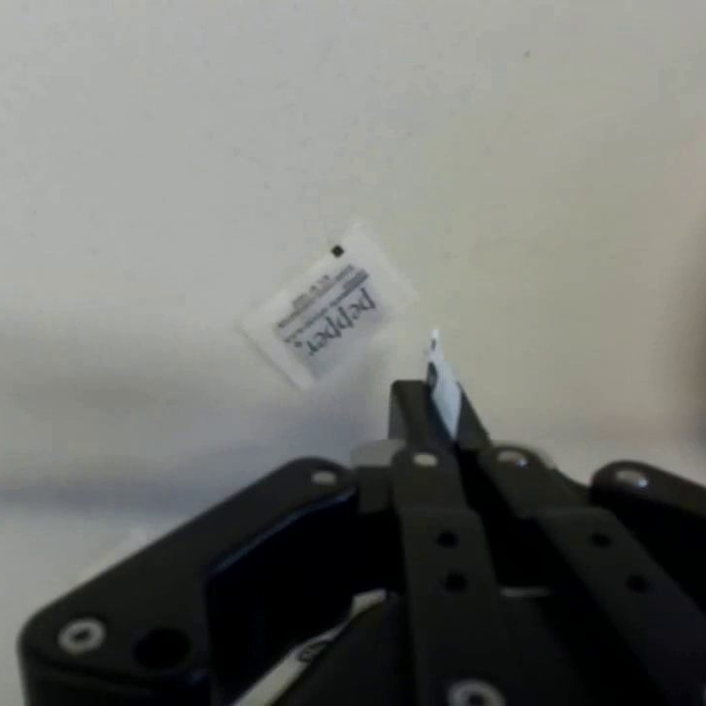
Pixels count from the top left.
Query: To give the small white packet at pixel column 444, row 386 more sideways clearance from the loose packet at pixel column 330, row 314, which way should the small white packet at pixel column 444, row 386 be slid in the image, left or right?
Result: right
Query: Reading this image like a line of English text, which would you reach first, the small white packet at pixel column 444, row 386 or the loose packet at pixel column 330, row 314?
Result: the loose packet
